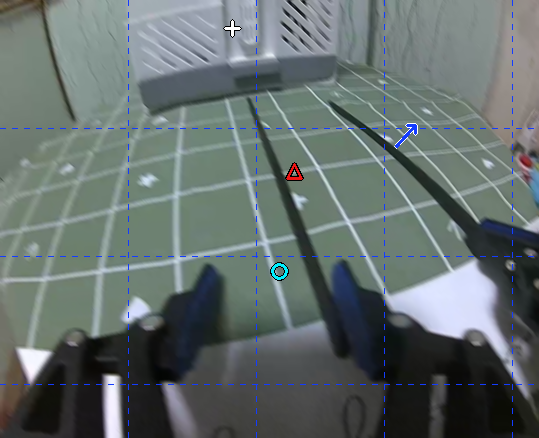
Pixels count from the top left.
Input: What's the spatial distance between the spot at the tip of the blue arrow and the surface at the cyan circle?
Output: 21 cm.
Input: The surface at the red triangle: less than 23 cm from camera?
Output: Yes.
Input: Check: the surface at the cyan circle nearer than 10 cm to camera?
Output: No.
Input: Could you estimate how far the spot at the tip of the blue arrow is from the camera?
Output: 23 cm.
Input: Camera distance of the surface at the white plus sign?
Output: 23 cm.
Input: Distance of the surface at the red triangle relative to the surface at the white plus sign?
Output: 18 cm.
